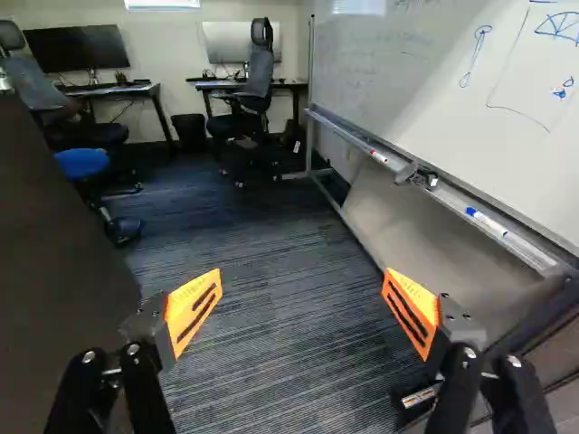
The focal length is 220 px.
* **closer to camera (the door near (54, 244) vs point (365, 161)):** door near (54, 244)
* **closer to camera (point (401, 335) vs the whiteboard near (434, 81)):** whiteboard near (434, 81)
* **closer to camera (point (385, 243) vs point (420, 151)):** point (420, 151)
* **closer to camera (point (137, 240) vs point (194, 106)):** point (137, 240)
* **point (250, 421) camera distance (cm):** 76
